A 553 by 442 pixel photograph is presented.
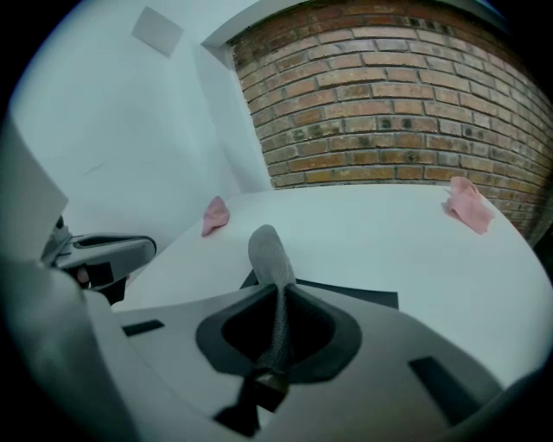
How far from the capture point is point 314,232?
0.195 metres

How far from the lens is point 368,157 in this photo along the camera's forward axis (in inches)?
15.84

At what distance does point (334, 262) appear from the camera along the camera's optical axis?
0.143 m

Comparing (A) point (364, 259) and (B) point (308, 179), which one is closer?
(A) point (364, 259)

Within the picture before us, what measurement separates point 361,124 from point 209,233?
580mm

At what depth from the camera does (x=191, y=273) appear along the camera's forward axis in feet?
0.610

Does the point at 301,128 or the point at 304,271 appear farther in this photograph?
the point at 301,128

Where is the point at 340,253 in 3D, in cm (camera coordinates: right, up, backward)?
(7.2, -4.0, -15.1)

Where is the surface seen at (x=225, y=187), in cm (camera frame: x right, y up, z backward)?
(-22.5, 13.3, -48.6)

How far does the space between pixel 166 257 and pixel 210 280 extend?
19.5 centimetres

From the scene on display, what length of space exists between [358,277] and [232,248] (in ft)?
0.636

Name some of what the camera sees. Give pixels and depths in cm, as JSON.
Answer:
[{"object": "cloth", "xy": [269, 249], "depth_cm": 14.5}]

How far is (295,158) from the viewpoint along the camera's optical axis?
0.515 meters

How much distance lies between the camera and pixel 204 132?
375mm

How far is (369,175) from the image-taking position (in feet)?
1.433

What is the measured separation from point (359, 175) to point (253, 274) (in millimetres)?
518

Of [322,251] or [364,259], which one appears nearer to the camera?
[364,259]

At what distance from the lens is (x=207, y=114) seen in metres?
0.330
